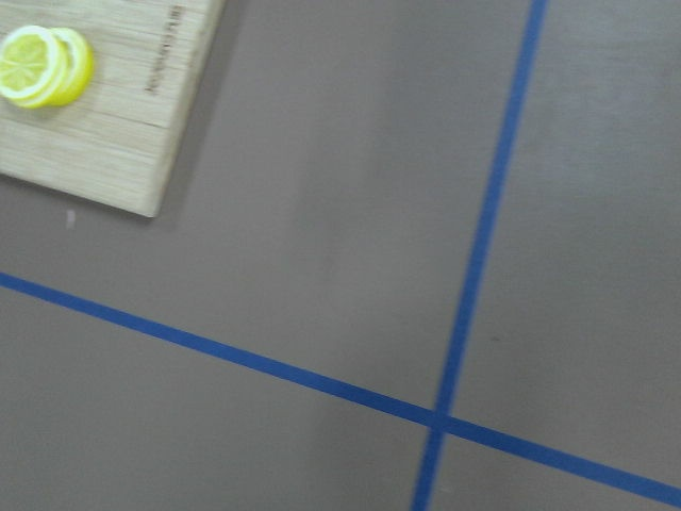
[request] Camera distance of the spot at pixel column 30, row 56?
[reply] 36.9 cm
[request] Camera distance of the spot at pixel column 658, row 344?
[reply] 27.8 cm
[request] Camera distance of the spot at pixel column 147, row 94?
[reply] 36.2 cm
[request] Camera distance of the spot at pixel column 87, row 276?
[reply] 36.9 cm
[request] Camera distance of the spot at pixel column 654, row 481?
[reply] 26.9 cm
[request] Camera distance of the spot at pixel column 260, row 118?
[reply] 35.3 cm
